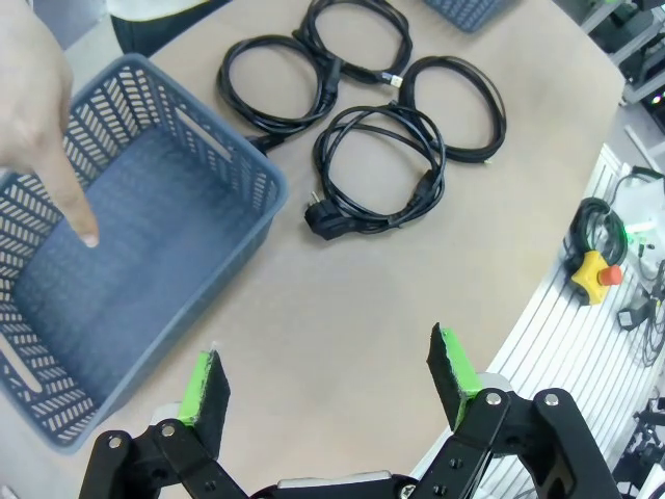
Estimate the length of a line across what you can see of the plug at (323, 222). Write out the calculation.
Real size ~ 3.5 cm
Edges: (315, 233), (337, 207)
Size in the image = sqrt((337 - 315)**2 + (233 - 207)**2) = 34 px
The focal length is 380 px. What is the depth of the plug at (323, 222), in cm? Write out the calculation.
Depth = focal length * real size / size in the image = 380 * 3.5 / 34 = 39.1 cm
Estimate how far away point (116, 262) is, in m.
0.37
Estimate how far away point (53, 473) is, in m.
0.30
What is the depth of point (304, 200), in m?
0.42
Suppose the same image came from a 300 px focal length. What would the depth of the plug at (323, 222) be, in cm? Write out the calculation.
Depth = focal length * real size / size in the image = 300 * 3.5 / 34 = 30.9 cm
